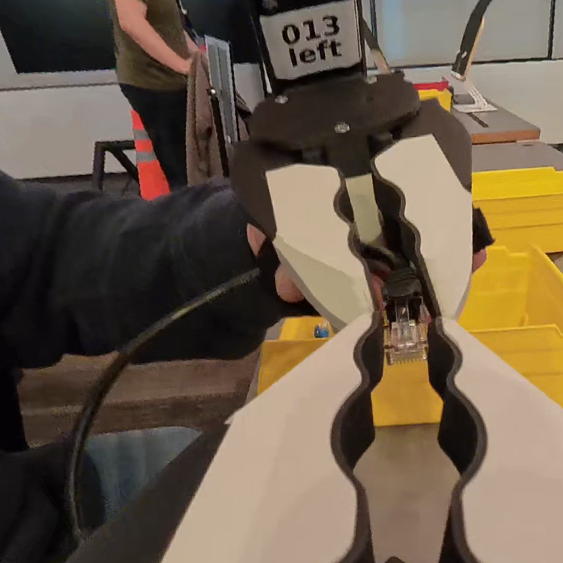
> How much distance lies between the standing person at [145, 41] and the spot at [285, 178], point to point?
I get 2.985 meters.
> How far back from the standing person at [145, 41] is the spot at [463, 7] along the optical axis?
My estimate is 1.805 meters.
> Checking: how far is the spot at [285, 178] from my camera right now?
Around 0.220 meters.
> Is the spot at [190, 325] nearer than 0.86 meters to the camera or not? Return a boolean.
True
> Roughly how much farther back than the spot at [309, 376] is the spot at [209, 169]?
Estimated 2.905 meters.
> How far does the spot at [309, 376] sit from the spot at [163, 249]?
Roughly 0.293 meters in a straight line.
